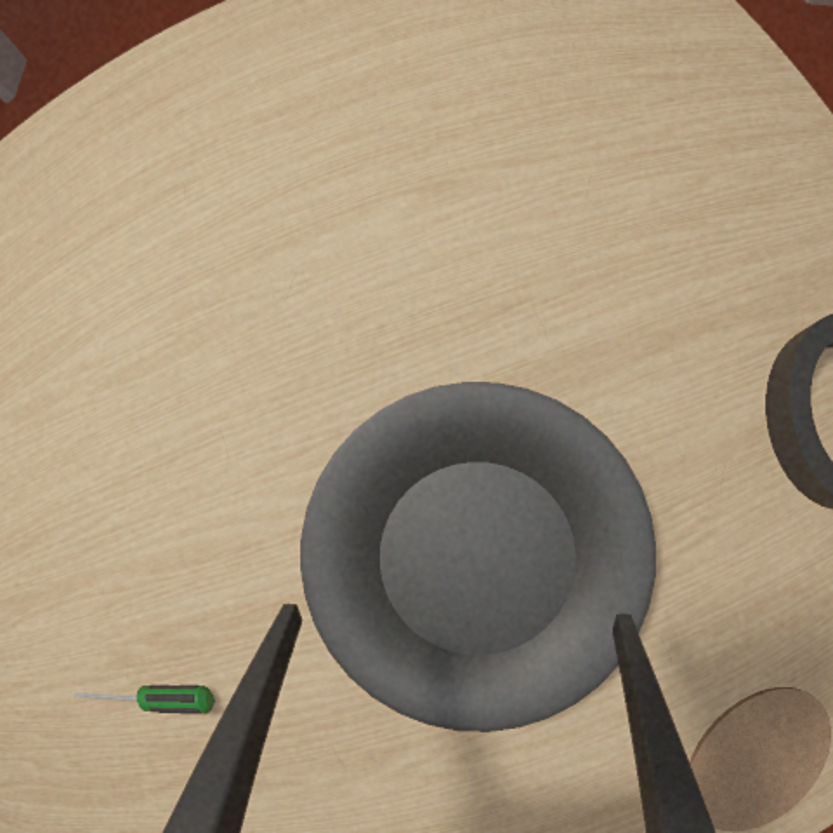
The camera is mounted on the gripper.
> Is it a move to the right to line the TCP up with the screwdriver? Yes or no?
No.
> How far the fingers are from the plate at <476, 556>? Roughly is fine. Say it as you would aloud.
Four inches.
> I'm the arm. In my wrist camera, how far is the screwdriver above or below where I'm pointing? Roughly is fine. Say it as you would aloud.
Down: four inches.
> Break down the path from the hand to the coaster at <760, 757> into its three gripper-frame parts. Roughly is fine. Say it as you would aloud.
Right: six inches, down: five inches and forward: zero inches.
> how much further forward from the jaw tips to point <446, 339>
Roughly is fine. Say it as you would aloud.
Six inches.
